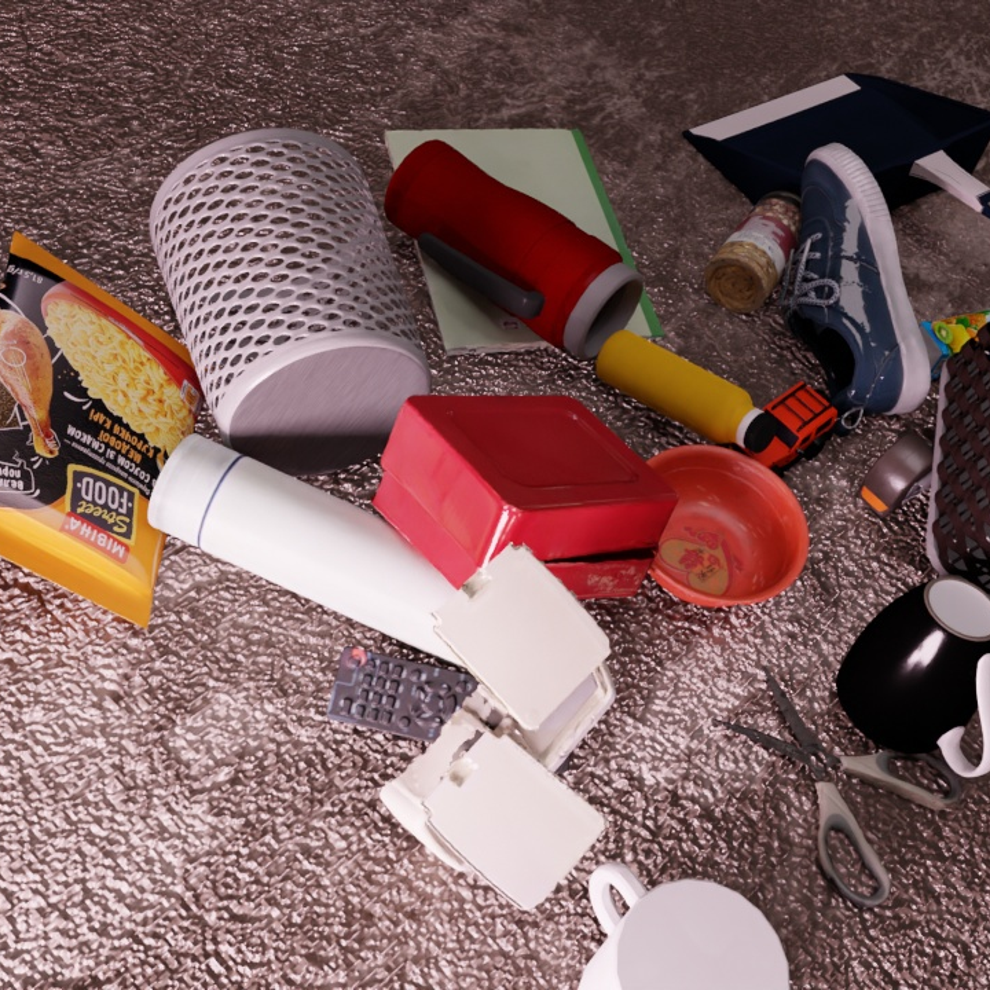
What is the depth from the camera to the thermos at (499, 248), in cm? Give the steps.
Edge pixels: (394, 169), (628, 324)
Actual span across the view ≈ 21.2 cm
Span in pixels = √((628 - 394)² + (324 - 169)²) = 281 px
Focal length ≈ 1260 px
Distance = focal length · actual span / span in pixels = 1260 · 21.2 / 281 = 95.1 cm
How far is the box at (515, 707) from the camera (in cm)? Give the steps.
Edge pixels: (543, 564), (453, 869)
Actual span across the view ≈ 16.4 cm
Span in pixels = √((543 - 453)² + (869 - 564)²) = 318 px
Distance = focal length · actual span / span in pixels = 1260 · 16.4 / 318 = 65.0 cm
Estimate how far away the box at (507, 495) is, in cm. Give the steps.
Edge pixels: (381, 479), (675, 506)
Actual span across the view ≈ 18.5 cm
Span in pixels = √((675 - 381)² + (506 - 479)²) = 295 px
Distance = focal length · actual span / span in pixels = 1260 · 18.5 / 295 = 79.0 cm
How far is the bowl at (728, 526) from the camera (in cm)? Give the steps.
Edge pixels: (726, 447), (726, 607)
Actual span across the view ≈ 11.0 cm
Span in pixels = 607 - 447 = 160 px
Distance = focal length · actual span / span in pixels = 1260 · 11.0 / 160 = 86.6 cm
